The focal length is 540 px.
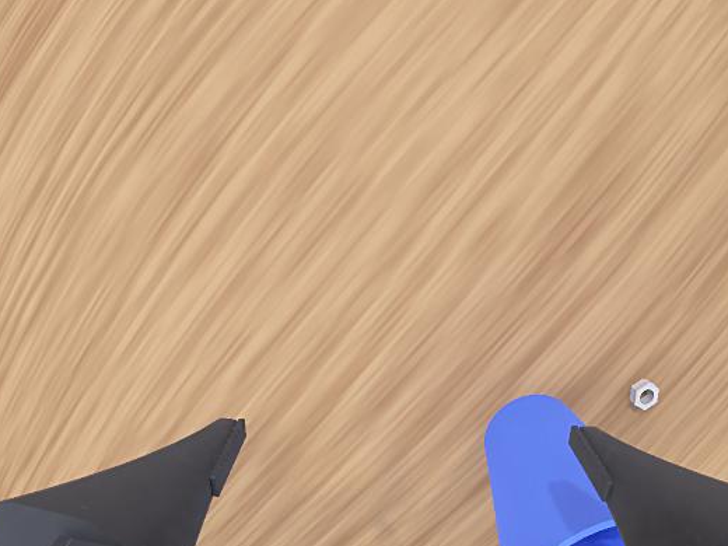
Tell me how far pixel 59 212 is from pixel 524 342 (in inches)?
9.01

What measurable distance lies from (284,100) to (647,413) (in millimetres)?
232

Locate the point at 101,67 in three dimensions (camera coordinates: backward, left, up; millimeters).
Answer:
(-218, 121, 95)

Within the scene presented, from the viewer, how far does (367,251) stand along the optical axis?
234 mm

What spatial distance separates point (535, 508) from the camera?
0.16 meters

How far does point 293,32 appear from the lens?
0.21 meters

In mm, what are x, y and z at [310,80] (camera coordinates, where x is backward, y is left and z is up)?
(-219, 23, 81)

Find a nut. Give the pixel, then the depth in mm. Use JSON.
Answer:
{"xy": [648, 398], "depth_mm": 242}

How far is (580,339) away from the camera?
240 millimetres

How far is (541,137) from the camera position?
0.22 m

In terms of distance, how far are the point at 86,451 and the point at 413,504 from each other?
0.18 metres

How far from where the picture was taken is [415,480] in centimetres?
25.8

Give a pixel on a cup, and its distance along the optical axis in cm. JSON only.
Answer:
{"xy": [545, 492], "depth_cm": 16.6}

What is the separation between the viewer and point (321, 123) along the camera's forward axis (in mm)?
222

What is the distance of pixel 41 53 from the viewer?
0.22 meters

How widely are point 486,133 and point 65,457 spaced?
0.28 metres
